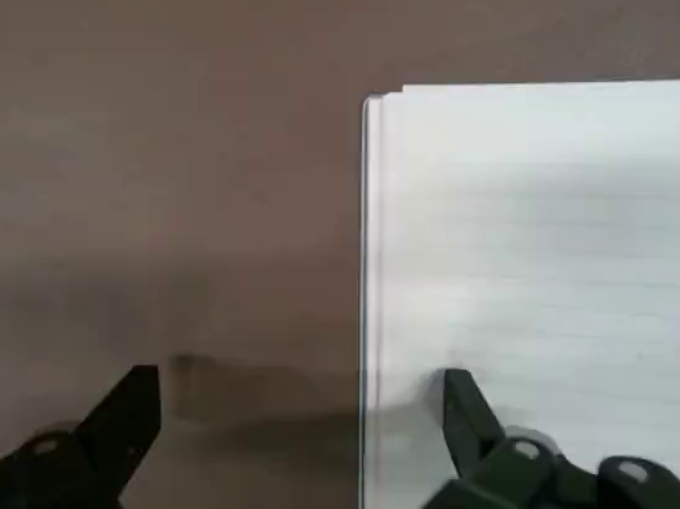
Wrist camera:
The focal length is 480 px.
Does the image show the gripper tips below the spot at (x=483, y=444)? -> No.
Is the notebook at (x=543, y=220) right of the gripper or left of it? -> Right.
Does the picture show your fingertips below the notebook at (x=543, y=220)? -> Yes.
